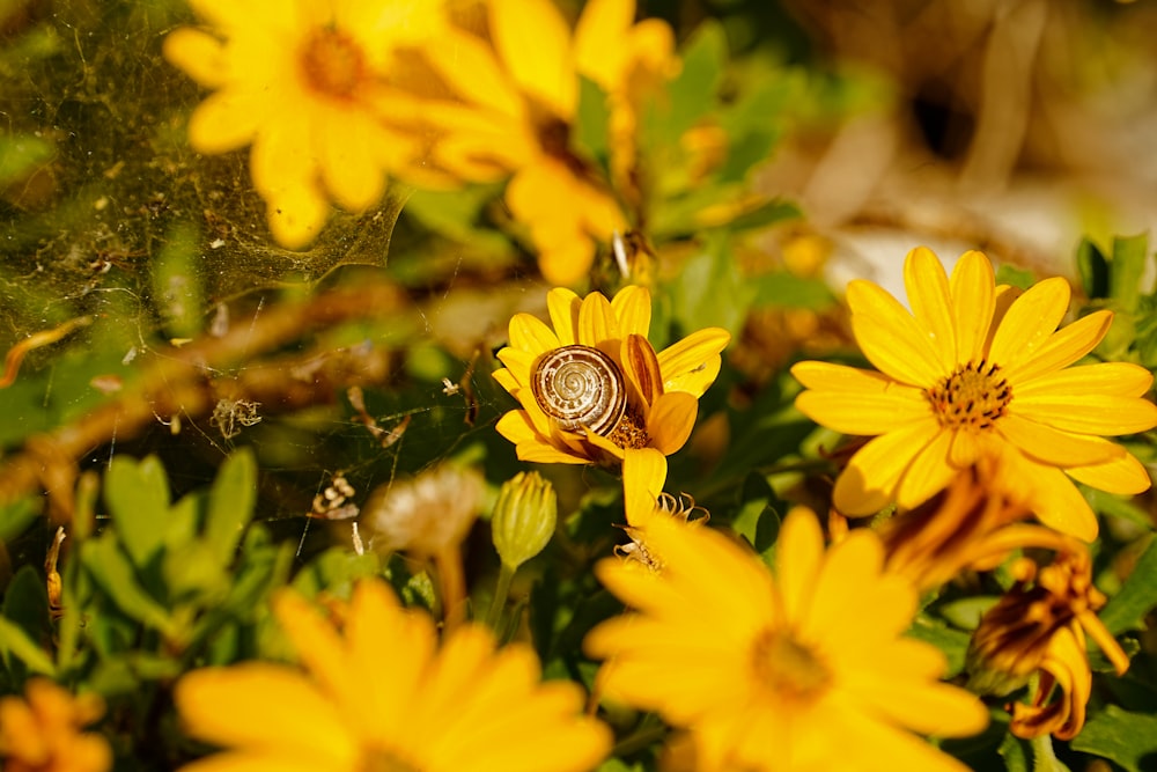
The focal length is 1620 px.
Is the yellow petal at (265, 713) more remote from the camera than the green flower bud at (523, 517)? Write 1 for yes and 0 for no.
0
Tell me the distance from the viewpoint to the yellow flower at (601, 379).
That's 24.3 cm.
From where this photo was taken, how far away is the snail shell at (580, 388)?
Its depth is about 24.2 cm.
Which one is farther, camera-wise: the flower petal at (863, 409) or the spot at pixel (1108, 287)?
That's the spot at pixel (1108, 287).
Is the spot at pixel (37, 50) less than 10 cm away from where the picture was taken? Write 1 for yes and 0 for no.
0
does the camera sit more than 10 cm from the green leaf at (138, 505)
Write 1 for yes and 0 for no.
1
